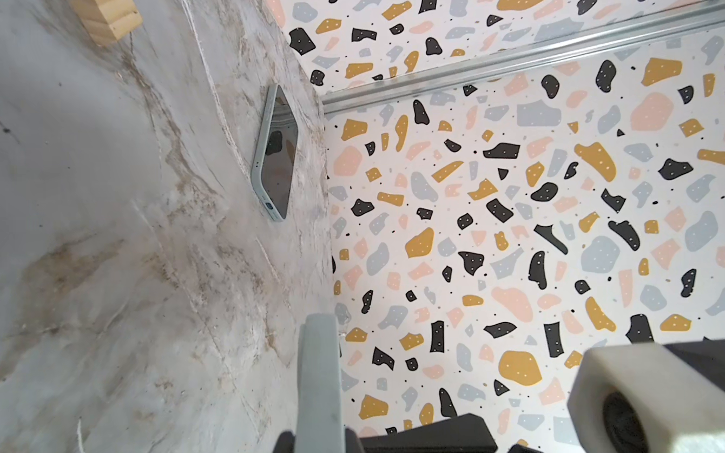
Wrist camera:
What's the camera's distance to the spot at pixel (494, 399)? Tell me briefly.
The distance from the camera to the spot at pixel (494, 399) is 647 millimetres.
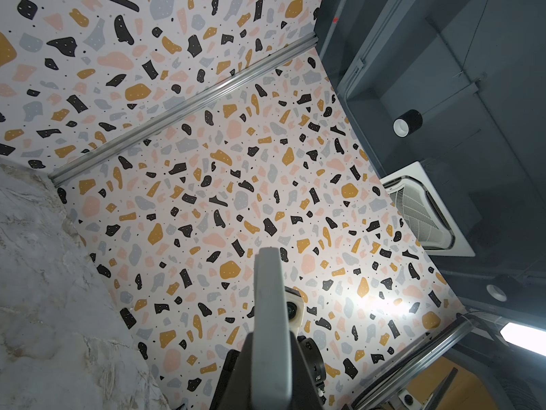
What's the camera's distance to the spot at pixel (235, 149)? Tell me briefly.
The distance from the camera to the spot at pixel (235, 149) is 791 millimetres.
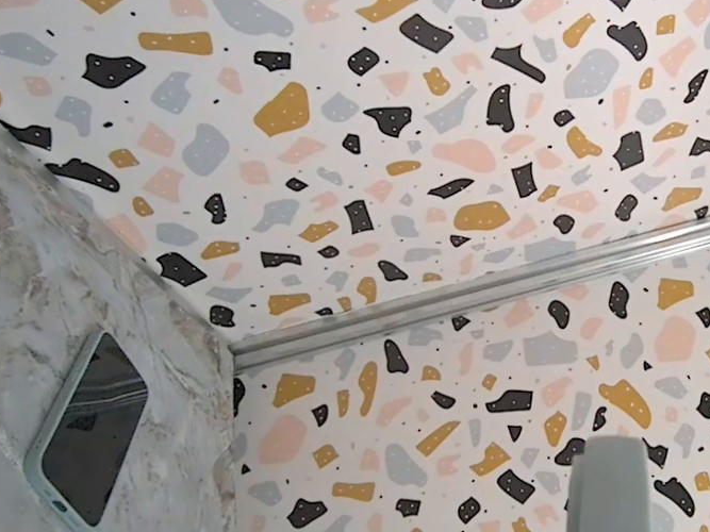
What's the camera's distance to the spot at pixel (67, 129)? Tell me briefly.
The distance from the camera to the spot at pixel (67, 129) is 708 millimetres.
